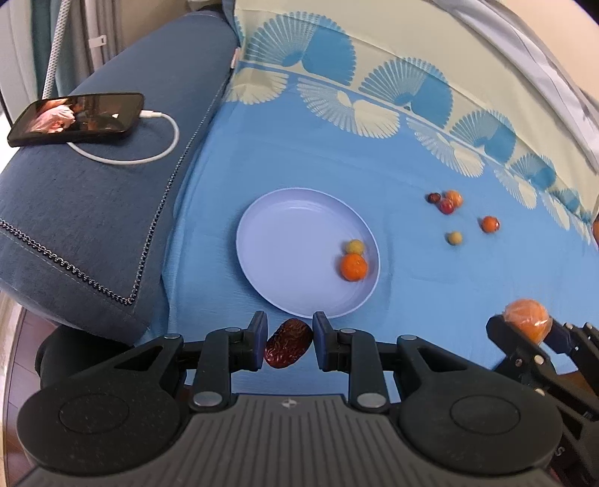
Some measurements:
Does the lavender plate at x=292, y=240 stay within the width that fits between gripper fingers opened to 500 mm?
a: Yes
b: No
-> a
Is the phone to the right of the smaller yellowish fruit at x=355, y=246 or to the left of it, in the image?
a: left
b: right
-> a
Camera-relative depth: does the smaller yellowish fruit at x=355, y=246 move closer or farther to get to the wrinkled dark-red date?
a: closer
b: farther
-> a
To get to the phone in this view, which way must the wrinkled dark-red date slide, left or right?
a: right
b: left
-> b
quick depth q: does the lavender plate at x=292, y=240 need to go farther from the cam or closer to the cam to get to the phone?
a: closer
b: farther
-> a
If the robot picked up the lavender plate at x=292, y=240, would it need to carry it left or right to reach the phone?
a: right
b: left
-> b
